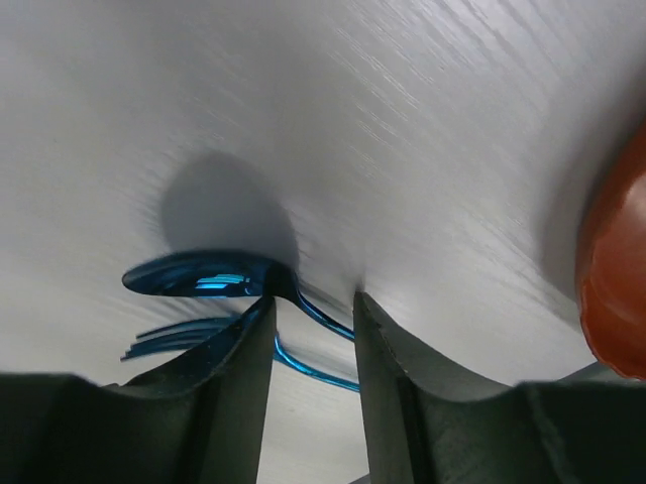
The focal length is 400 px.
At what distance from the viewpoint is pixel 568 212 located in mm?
125

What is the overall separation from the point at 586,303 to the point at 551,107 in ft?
0.211

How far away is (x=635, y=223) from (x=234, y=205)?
0.408 ft

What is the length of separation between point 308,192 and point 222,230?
30mm

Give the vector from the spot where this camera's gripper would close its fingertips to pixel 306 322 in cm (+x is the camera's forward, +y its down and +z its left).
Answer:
(0.6, 1.0, 0.3)

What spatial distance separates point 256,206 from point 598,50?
9.6cm

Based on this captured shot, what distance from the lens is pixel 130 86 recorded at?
0.311 feet

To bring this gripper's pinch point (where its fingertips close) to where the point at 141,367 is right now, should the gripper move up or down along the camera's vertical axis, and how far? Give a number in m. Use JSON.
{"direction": "down", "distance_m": 0.033}

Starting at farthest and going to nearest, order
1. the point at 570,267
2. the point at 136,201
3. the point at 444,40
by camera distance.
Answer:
1. the point at 570,267
2. the point at 136,201
3. the point at 444,40

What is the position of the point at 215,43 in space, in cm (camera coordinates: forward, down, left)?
(9.0, -4.6, 2.5)

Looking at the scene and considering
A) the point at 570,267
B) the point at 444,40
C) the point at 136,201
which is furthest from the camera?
the point at 570,267

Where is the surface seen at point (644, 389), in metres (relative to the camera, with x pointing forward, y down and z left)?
(0.034, 0.012, -0.028)

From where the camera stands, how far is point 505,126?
0.346ft

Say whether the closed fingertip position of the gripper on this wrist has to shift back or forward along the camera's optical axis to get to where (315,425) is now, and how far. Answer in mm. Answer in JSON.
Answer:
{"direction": "forward", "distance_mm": 63}

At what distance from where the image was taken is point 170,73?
9.3cm

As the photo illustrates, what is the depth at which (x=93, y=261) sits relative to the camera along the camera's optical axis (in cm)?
13.0

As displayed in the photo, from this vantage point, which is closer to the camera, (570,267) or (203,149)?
(203,149)

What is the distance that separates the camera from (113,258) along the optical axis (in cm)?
13.0

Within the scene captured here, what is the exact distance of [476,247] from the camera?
133mm

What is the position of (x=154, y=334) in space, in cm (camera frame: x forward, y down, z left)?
(15.6, 3.5, 6.6)

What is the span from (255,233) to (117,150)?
4.5 centimetres

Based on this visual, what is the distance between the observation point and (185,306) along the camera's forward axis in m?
0.146

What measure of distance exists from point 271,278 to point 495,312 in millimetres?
89

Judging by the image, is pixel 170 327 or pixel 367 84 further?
pixel 170 327

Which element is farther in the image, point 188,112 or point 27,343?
point 27,343

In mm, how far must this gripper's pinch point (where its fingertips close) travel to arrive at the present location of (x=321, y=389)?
63

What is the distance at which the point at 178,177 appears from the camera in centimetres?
11.1
